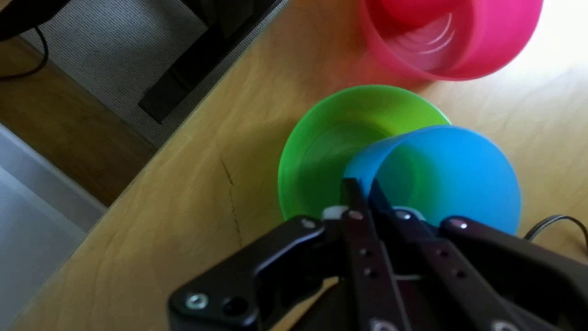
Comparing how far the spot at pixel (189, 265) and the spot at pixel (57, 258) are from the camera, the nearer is the spot at pixel (189, 265).
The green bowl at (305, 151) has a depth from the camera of 24.1 cm.
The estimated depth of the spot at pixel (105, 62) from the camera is 95.8 cm.
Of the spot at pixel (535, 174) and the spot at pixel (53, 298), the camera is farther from the spot at pixel (535, 174).
